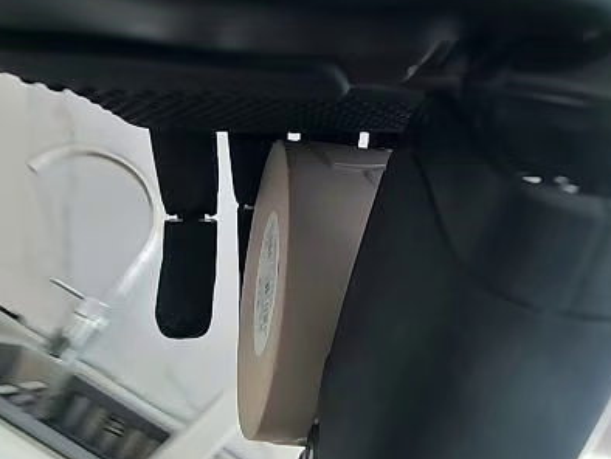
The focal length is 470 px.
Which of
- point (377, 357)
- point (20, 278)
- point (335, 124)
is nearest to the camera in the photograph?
point (377, 357)

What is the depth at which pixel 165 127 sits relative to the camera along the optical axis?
3.95 inches

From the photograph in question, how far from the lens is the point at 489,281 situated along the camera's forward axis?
0.06 meters

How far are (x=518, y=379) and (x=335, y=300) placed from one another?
35mm

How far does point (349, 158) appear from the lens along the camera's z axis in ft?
0.33

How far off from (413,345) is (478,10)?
47 mm

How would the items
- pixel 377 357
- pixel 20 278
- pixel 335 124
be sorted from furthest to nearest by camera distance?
1. pixel 20 278
2. pixel 335 124
3. pixel 377 357

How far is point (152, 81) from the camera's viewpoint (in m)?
0.06

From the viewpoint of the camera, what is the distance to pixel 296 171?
99 mm

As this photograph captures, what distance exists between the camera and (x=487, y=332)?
0.211ft

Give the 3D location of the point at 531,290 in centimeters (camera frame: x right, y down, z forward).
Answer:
(2.8, 0.8, 5.9)

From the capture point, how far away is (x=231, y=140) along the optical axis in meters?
0.13

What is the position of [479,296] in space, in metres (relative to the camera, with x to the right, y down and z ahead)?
(0.023, 0.009, 0.063)

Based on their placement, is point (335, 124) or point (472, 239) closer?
point (472, 239)

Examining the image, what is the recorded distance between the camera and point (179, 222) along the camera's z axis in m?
0.15

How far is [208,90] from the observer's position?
0.07 metres

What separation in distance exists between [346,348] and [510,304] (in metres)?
0.03

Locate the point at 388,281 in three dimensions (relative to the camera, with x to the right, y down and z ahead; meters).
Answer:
(0.013, 0.008, 0.075)

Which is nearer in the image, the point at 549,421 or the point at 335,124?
the point at 549,421

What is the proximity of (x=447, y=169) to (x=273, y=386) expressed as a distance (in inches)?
2.17

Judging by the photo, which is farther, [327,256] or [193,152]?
[193,152]

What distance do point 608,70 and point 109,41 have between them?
0.193ft
